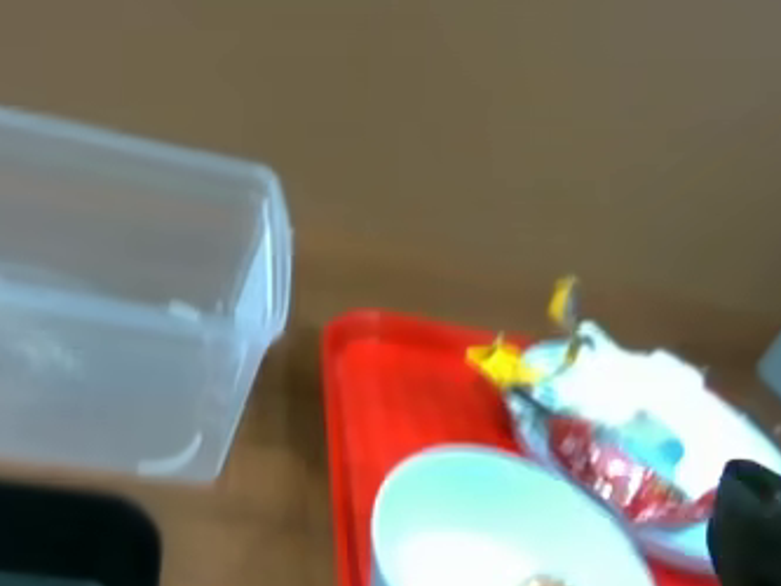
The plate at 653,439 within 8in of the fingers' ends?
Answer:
No
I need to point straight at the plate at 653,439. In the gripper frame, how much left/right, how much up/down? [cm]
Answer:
In the gripper's frame, pointing the fingers straight at the plate at 653,439 calls for a shift of 17.3cm right and 22.3cm down.
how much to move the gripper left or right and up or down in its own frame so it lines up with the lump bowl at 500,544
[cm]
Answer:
In gripper coordinates, pointing the fingers straight at the lump bowl at 500,544 calls for a shift of 7.4cm right and 22.5cm down.
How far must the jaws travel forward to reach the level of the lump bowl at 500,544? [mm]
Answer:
The fingertips would draw even with the lump bowl at 500,544 after a forward move of 191mm.
